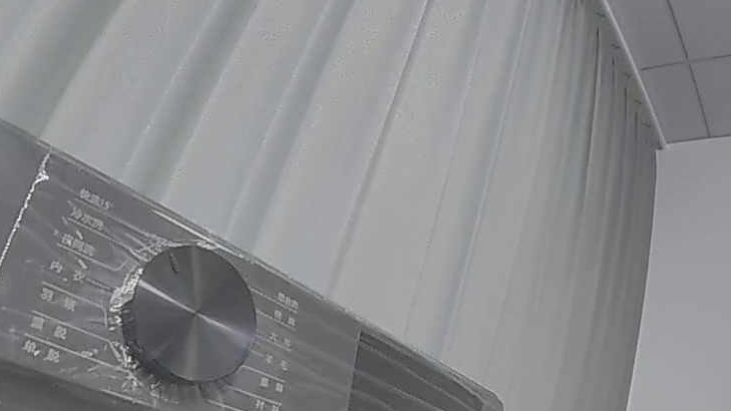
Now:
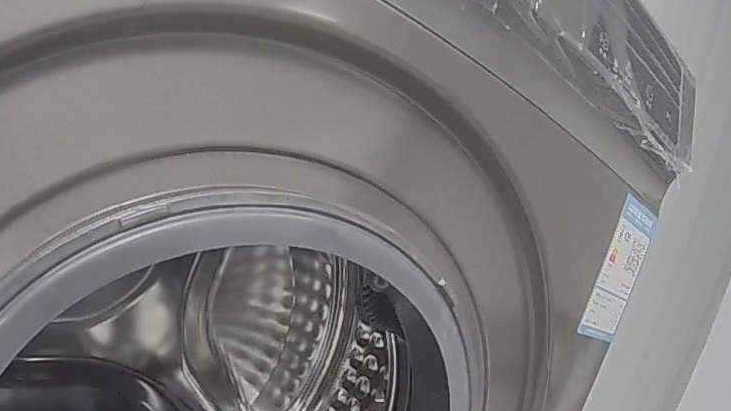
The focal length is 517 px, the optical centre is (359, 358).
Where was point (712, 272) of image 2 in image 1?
out of view
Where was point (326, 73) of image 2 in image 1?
out of view
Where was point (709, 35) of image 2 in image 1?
[567, 258]
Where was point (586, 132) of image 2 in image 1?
out of view
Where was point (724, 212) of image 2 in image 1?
out of view
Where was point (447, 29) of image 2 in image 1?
out of view
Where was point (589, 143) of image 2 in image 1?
out of view
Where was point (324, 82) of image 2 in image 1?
out of view
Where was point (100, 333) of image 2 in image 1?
out of view
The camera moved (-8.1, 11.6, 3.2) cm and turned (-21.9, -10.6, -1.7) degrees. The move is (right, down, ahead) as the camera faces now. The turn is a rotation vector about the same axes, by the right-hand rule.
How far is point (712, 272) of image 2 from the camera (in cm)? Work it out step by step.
In image 1: out of view, so can't triangulate
Estimated depth: about 188.9 cm
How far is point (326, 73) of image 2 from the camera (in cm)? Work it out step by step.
In image 1: out of view, so can't triangulate
Estimated depth: about 19.5 cm
